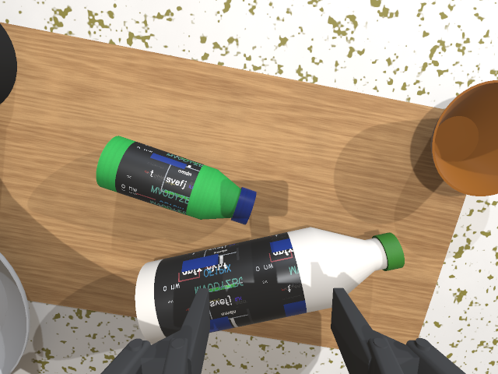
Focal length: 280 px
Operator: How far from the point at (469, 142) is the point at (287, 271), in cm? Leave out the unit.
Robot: 20
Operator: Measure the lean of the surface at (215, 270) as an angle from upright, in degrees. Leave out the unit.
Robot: 39
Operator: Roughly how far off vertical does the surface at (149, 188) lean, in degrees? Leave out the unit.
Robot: 76
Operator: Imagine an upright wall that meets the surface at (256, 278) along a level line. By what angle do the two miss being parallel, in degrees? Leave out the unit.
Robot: 60
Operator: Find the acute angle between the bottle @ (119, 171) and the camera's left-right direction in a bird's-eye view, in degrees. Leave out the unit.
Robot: 19
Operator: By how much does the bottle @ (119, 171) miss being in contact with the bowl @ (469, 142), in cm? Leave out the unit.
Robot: 14
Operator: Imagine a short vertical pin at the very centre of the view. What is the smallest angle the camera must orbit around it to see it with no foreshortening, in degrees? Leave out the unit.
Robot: 79
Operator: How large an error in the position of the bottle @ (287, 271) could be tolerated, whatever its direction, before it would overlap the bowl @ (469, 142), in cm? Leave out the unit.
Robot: 6
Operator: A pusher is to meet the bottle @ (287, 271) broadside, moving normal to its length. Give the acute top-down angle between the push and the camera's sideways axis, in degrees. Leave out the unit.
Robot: 80
